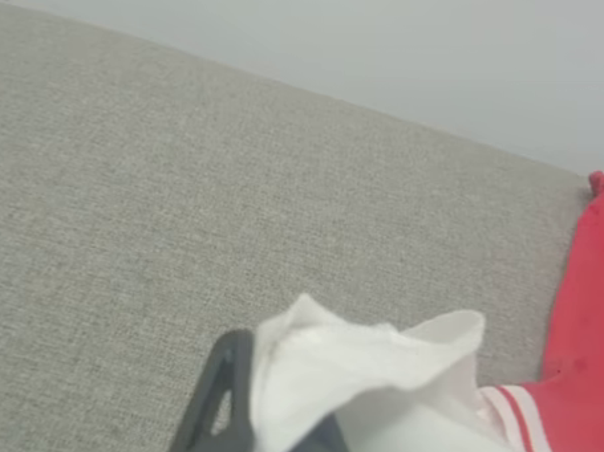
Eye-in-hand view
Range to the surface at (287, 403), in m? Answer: about 0.082 m
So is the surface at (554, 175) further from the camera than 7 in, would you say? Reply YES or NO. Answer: YES
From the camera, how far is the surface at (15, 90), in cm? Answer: about 33.3 cm
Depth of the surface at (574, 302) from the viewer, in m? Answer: about 0.293 m
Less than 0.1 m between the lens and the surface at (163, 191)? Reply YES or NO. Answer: NO
